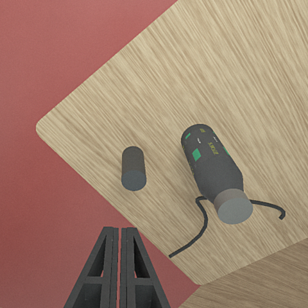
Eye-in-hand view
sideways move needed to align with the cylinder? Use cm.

1.2 centimetres to the right

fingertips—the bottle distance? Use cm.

about 17.4 centimetres

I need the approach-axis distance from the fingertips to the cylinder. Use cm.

about 19.0 centimetres

